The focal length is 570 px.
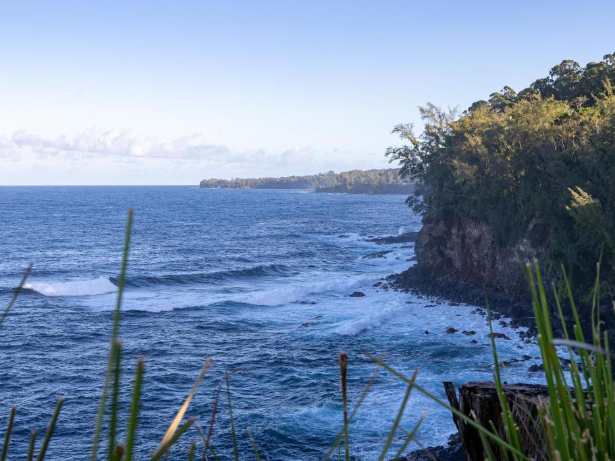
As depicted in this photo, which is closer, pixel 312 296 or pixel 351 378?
pixel 351 378

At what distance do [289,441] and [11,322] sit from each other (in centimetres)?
2393

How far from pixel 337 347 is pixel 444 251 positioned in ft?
60.8

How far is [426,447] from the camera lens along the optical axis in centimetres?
1890

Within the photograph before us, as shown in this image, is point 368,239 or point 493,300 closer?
point 493,300

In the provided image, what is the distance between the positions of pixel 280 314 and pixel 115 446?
38.6 m

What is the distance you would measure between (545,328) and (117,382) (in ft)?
2.47

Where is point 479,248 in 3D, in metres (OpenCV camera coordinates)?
(12.44, 1.32, 41.69)

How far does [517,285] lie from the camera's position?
123 ft

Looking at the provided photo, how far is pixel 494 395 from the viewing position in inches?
89.9

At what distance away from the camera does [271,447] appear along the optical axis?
19.8m

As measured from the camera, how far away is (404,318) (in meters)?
36.2

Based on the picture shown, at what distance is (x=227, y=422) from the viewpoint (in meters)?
22.2

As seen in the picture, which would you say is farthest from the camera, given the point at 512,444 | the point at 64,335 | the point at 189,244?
the point at 189,244

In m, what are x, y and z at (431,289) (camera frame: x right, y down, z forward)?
(9.17, 4.41, 42.76)

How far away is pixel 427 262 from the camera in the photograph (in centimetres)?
4699

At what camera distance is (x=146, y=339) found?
3280cm

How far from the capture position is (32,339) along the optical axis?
3215cm

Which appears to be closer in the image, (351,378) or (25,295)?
(351,378)

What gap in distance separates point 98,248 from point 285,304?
37.2 m

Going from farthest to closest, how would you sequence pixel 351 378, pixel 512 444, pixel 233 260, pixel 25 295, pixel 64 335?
1. pixel 233 260
2. pixel 25 295
3. pixel 64 335
4. pixel 351 378
5. pixel 512 444

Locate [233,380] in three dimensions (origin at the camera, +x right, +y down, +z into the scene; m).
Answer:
(-3.27, 6.66, 25.44)

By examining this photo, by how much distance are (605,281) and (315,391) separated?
14.7m
